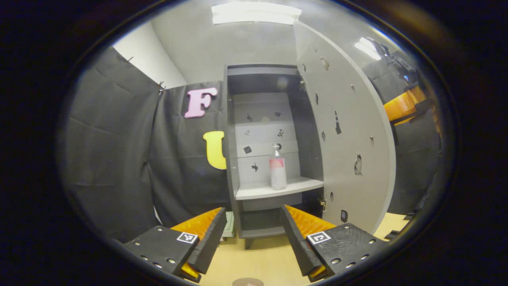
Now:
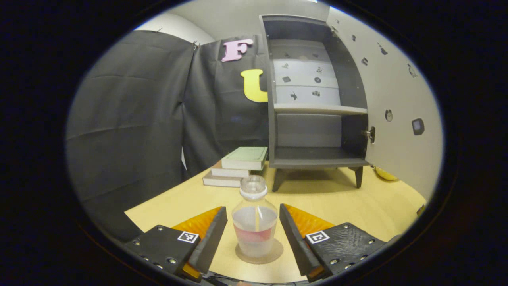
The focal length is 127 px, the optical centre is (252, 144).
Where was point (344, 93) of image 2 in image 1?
[304, 159]
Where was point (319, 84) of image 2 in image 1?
[279, 152]
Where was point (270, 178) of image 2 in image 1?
[241, 246]
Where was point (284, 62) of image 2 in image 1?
[245, 128]
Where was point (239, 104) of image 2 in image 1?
[203, 170]
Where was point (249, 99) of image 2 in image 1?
[212, 165]
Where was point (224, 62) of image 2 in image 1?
[187, 118]
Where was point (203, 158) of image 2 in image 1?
[176, 217]
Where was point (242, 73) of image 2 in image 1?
[204, 135]
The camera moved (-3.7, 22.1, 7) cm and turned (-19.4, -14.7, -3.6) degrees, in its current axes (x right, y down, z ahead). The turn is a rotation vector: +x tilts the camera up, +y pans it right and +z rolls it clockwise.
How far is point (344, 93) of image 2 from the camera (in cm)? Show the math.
Same point in image 1: (304, 159)
Lens distortion: too large to triangulate
Depth by eye ~ 51.4 cm
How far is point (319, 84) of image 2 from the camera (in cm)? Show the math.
Same point in image 1: (279, 152)
Lens distortion: too large to triangulate
Depth by eye ~ 61.0 cm
